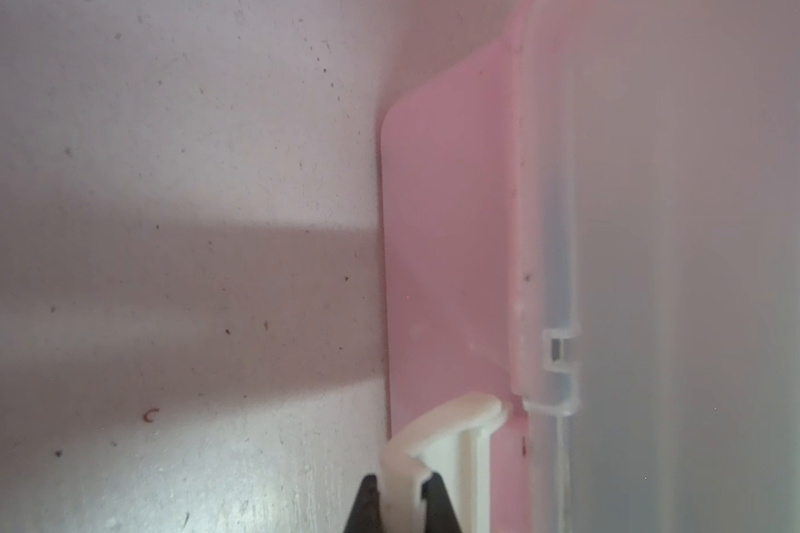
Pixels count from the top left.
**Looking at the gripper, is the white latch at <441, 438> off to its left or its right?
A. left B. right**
B.

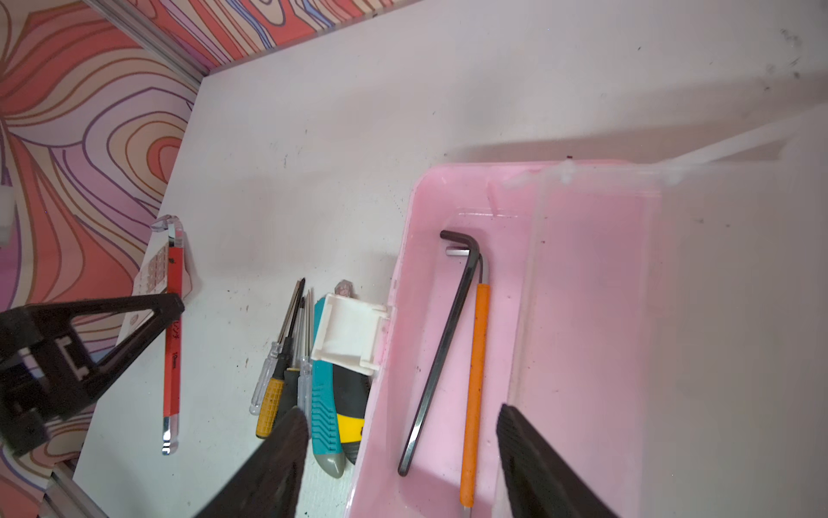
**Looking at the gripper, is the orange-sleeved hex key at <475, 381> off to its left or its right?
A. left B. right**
B.

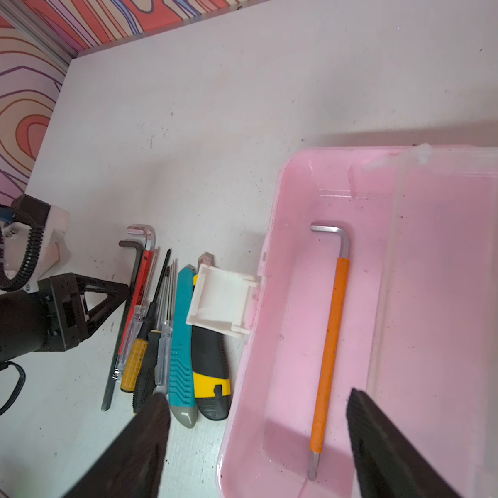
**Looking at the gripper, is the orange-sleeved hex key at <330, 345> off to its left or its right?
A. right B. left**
A.

